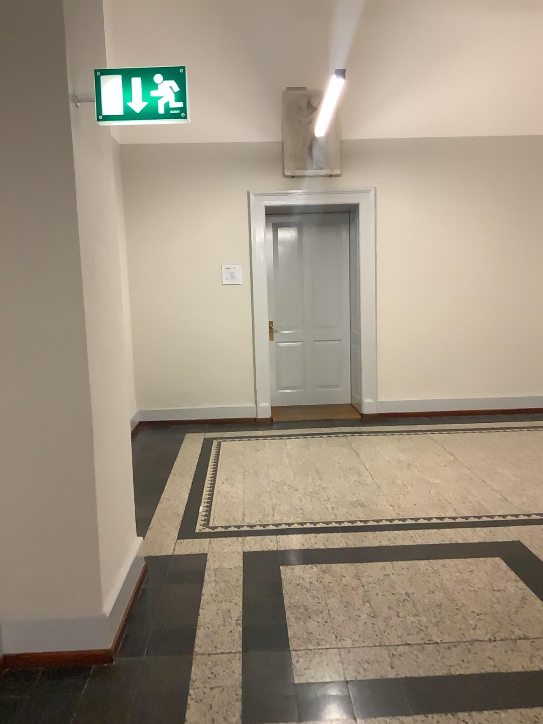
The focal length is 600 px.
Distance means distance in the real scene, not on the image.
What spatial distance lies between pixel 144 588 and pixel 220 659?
705 mm

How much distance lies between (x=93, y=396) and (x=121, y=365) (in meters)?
0.37

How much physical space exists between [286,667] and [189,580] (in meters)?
0.84

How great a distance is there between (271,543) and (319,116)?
10.7ft

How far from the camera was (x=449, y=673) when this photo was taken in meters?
2.32

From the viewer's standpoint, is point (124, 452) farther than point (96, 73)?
Yes

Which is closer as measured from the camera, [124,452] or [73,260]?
[73,260]

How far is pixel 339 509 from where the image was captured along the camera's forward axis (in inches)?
156

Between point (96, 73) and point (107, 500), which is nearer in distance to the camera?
point (96, 73)

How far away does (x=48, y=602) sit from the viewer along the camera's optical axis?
2.47m

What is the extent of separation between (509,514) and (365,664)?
1.84 m

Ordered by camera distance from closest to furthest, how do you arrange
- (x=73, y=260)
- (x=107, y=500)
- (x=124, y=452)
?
(x=73, y=260), (x=107, y=500), (x=124, y=452)

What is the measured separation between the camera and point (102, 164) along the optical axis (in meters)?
2.73

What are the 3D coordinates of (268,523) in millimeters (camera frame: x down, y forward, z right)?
(1060, 3766, -10)

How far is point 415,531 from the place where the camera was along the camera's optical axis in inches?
142

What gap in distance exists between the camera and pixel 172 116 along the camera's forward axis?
7.78ft

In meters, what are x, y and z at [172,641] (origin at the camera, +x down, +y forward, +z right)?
(1.22, 2.55, -0.41)

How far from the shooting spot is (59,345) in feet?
7.72

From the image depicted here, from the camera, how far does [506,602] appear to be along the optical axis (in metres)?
2.79

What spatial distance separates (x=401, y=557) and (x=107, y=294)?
207 centimetres

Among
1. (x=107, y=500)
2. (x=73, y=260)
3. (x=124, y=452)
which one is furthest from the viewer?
(x=124, y=452)

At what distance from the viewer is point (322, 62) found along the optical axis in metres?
4.66

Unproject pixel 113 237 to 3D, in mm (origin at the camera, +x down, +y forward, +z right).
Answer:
(-563, 2904, -760)
